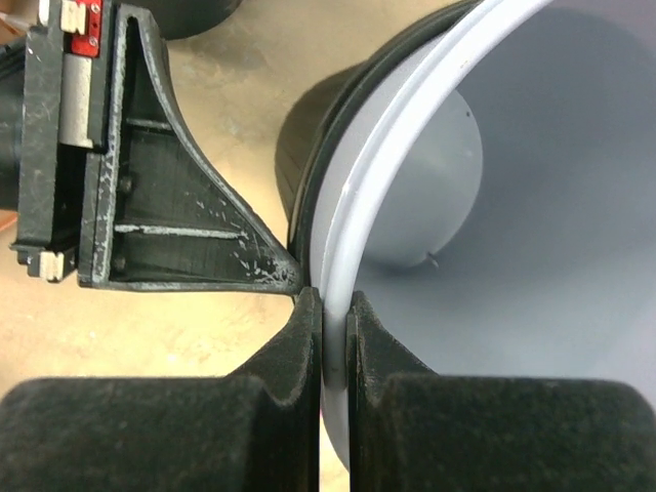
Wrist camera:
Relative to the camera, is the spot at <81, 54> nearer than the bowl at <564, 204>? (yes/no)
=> yes
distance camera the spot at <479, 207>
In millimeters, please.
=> Approximately 232 millimeters.
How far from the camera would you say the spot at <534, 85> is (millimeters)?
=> About 179 millimeters from the camera.
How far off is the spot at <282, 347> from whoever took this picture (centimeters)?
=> About 9.3 centimeters.
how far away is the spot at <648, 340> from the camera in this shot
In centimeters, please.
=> Maybe 19.2 centimeters.
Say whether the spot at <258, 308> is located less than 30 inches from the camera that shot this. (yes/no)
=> yes
